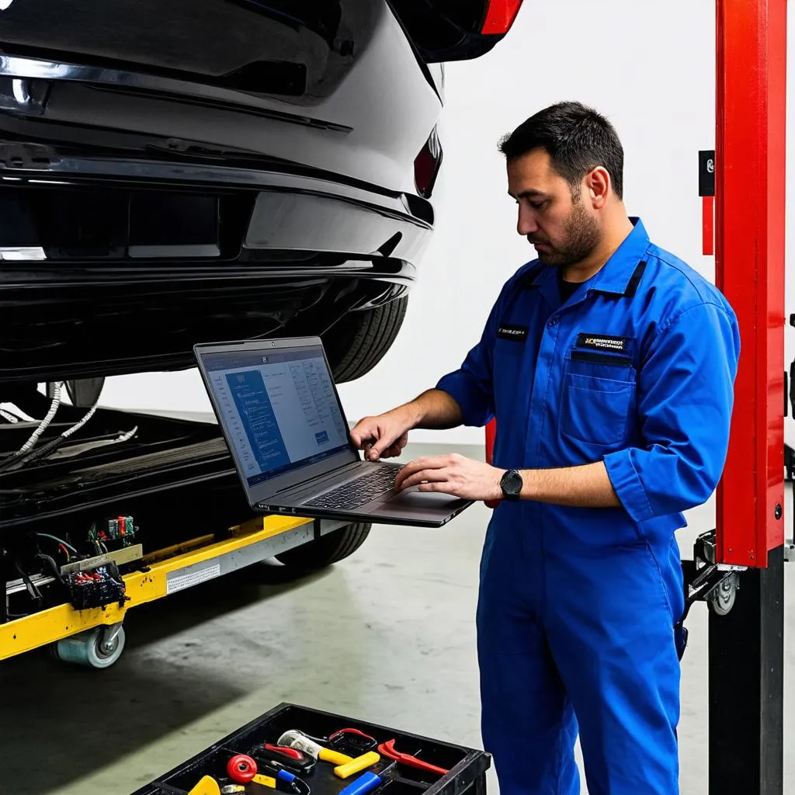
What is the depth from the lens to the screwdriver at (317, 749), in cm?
150.5
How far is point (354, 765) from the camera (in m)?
1.45
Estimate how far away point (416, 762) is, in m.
1.47
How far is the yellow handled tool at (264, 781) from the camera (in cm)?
140.8
